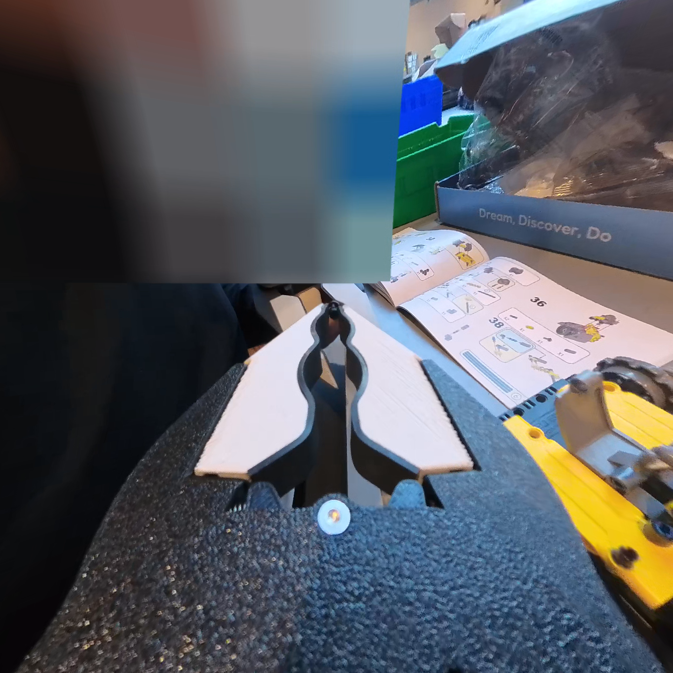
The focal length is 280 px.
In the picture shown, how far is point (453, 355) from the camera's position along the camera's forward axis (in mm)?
242

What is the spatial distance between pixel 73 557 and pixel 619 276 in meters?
0.461

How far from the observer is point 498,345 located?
9.26 inches

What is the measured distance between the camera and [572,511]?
4.53 inches

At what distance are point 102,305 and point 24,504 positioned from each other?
0.116 meters

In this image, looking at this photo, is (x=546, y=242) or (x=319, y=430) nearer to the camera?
(x=319, y=430)

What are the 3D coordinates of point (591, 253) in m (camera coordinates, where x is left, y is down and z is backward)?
(-0.248, -0.081, -0.274)

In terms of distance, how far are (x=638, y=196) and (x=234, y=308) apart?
39.5 centimetres

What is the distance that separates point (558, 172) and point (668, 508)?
0.322 metres

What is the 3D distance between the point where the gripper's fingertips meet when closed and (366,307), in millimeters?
90

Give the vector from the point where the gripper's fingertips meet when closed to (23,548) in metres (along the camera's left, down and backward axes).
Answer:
(0.169, 0.129, 0.000)

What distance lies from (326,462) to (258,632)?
0.179 m

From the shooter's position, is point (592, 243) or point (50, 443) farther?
point (592, 243)

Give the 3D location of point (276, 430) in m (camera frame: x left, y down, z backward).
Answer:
(0.015, 0.024, -0.072)

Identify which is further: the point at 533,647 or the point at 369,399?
the point at 369,399

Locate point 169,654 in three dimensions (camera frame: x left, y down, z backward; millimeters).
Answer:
(22, 42, -37)

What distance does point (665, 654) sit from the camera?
94mm

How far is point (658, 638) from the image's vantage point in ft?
0.318

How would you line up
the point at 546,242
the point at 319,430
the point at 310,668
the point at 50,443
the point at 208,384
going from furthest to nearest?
1. the point at 546,242
2. the point at 208,384
3. the point at 319,430
4. the point at 50,443
5. the point at 310,668

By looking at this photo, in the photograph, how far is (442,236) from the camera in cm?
36.2

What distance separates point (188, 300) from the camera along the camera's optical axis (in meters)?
0.259

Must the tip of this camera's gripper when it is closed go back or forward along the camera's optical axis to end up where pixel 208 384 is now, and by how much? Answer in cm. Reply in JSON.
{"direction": "forward", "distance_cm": 11.2}

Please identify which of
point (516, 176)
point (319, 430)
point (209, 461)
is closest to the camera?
point (209, 461)

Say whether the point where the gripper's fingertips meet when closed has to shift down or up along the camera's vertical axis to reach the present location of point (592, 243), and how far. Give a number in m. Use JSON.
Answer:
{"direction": "up", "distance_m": 0.074}

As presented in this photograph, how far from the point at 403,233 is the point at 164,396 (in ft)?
1.339

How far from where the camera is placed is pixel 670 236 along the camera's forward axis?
0.217m

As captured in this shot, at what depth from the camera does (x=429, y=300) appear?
0.290 m
